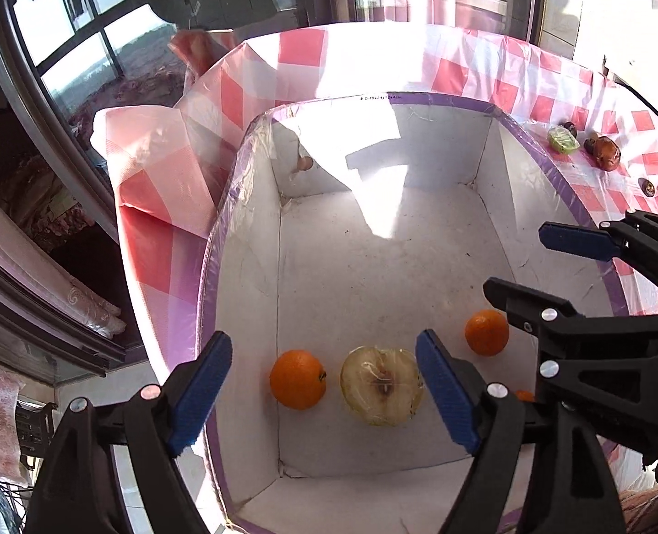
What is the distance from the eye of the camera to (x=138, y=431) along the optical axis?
0.052 meters

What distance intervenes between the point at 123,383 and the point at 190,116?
120.7 centimetres

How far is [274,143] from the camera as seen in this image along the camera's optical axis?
253 millimetres

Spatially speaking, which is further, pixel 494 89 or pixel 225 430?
pixel 494 89

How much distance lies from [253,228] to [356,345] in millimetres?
129

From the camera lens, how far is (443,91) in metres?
0.345

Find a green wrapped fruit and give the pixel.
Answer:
(561, 138)

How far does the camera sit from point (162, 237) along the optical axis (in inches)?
5.23

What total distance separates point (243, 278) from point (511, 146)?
0.879 feet

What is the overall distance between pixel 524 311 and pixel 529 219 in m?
0.162

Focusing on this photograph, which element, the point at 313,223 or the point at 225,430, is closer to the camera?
the point at 225,430

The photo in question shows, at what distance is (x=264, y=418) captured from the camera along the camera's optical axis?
0.589ft

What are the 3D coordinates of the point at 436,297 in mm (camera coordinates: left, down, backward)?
(-99, 28, -246)

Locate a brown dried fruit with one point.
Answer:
(605, 153)

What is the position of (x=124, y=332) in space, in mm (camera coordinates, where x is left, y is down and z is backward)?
(895, 293, -981)

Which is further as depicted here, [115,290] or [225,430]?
[115,290]

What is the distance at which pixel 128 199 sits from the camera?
10.7cm

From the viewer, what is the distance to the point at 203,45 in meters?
0.491

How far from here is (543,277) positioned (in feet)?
0.659
